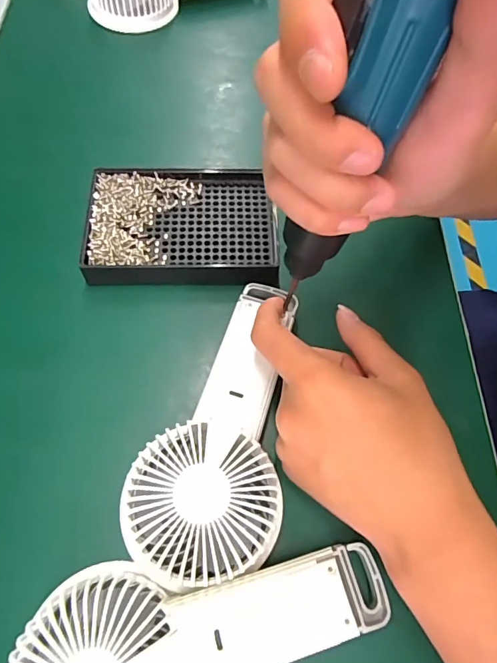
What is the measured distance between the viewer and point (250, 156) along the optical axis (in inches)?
14.16

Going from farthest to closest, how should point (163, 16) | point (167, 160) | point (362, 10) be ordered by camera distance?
point (163, 16) > point (167, 160) > point (362, 10)

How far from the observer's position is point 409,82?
139mm

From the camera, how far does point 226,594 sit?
21.1cm

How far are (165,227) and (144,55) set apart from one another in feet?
0.680

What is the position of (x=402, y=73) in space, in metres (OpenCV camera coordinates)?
(0.048, -0.081, 0.136)

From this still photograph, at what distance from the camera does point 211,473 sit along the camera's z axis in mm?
223

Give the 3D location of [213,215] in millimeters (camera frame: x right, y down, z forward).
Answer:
(-27, -87, 323)

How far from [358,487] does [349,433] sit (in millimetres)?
27

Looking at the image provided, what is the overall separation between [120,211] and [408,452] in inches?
9.76

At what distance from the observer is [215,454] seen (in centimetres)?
23.1

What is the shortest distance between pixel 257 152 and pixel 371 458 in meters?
0.265

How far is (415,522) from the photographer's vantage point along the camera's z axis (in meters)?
0.195

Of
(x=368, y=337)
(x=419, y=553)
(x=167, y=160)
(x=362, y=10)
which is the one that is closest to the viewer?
(x=362, y=10)

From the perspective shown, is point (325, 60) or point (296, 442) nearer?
point (325, 60)

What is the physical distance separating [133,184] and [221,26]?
237mm

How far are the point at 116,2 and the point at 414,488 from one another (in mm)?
486

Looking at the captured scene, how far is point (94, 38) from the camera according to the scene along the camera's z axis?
413 millimetres

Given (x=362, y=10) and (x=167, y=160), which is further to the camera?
(x=167, y=160)

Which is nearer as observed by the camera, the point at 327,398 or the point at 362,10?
the point at 362,10

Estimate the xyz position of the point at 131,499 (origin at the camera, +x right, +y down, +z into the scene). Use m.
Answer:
(-0.065, 0.093, 0.241)

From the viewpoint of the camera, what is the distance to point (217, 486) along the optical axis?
220 mm

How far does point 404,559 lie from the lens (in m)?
0.198
